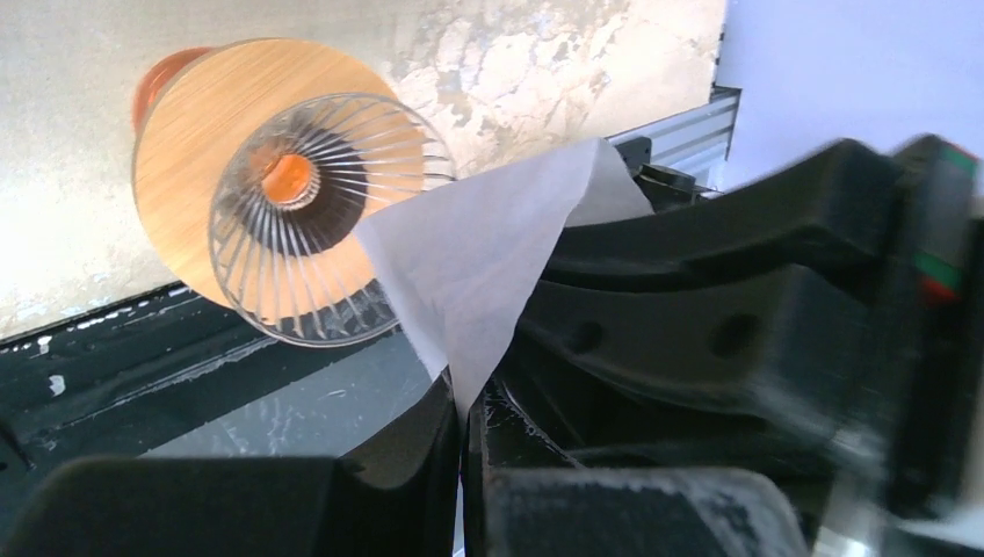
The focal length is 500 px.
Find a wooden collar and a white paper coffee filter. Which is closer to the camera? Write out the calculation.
Wooden collar: at (186, 139), depth ~ 18.1 cm
White paper coffee filter: at (487, 257), depth ~ 12.9 cm
Depths: 12.9 < 18.1
Closer: white paper coffee filter
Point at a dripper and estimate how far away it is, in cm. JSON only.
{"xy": [309, 219], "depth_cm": 23.0}
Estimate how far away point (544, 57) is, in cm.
45.0
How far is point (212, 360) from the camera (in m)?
0.36
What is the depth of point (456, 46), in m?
0.39
